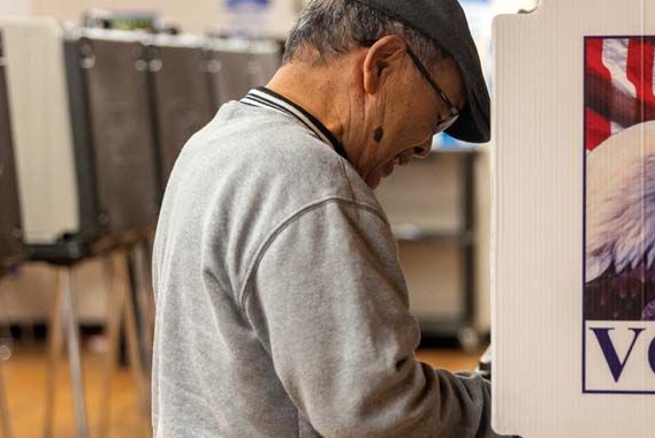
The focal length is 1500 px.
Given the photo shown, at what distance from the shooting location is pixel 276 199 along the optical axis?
1318 mm

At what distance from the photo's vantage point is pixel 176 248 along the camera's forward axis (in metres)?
1.41

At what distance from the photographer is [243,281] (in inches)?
52.4

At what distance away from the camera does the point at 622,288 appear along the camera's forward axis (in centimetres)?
131

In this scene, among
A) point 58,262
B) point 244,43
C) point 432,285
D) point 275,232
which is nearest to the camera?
point 275,232

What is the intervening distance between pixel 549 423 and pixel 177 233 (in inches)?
15.3

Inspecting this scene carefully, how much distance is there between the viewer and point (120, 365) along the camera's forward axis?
24.5 feet

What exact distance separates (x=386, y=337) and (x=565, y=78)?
275 millimetres

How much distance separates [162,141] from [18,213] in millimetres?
1228

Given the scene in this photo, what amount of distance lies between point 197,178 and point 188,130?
339cm

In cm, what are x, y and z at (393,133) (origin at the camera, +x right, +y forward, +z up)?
(6, 144, 8)

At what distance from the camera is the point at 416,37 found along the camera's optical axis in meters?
1.39

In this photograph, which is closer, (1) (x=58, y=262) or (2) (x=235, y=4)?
(1) (x=58, y=262)

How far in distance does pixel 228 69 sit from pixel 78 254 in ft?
6.01

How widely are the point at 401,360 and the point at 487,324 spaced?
641 centimetres

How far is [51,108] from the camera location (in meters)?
3.84

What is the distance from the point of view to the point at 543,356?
1315mm

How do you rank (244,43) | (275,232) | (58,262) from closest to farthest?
1. (275,232)
2. (58,262)
3. (244,43)

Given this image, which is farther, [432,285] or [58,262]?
[432,285]

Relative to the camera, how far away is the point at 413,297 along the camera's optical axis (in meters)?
7.85

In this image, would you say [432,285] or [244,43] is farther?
[432,285]

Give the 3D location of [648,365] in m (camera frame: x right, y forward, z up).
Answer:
(0.28, 1.31, -0.13)

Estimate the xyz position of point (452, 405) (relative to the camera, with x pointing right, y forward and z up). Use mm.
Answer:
(115, 1365, -170)
